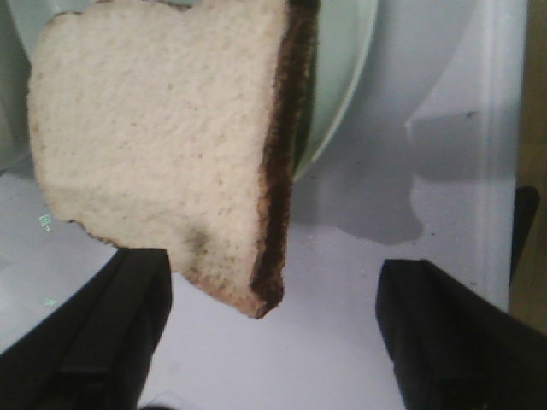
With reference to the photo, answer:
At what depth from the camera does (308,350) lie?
0.214m

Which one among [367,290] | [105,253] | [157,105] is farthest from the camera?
[105,253]

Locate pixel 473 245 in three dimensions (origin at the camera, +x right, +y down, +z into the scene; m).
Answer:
(0.066, 0.020, 0.140)

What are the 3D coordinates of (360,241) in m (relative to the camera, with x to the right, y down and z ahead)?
(0.034, 0.022, 0.166)

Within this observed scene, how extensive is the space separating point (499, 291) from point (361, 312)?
5.8 centimetres

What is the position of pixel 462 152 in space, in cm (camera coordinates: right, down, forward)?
(5.8, -1.0, 13.0)

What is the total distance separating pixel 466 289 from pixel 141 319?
67 millimetres

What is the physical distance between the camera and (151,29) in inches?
5.92

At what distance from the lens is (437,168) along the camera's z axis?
0.136 m

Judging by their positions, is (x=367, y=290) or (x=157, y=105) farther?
(x=367, y=290)

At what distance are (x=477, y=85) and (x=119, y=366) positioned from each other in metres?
0.114

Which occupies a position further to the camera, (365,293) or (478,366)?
(365,293)

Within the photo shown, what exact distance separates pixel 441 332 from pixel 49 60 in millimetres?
185

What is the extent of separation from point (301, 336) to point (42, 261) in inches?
11.06

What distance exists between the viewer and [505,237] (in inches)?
5.27

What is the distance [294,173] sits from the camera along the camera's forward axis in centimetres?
14.2

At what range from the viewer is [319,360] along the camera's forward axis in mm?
213

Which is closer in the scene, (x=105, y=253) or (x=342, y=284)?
(x=342, y=284)

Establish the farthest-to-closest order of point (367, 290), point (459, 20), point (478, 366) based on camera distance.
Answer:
point (367, 290)
point (459, 20)
point (478, 366)

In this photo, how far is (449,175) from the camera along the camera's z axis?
0.135 metres

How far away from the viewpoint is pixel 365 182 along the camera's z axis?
0.503 ft

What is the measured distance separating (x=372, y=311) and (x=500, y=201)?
2.91 inches

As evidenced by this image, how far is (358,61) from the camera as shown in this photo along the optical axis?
12.5cm
